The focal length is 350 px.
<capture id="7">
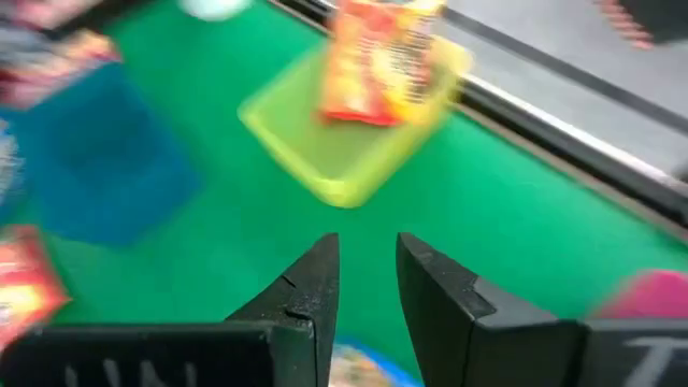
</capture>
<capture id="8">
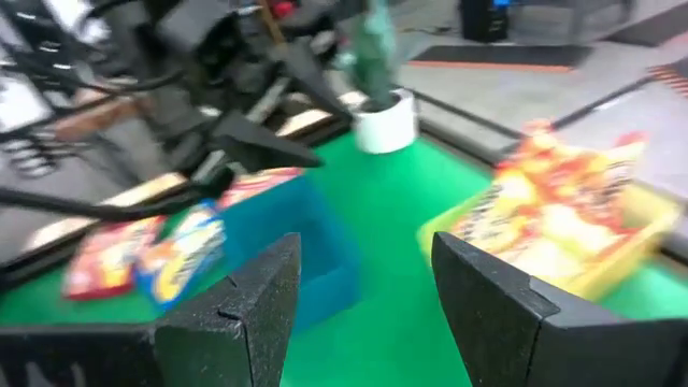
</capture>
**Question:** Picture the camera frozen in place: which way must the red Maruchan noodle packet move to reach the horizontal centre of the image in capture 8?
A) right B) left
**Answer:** B

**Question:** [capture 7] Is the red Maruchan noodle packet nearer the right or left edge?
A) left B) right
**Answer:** A

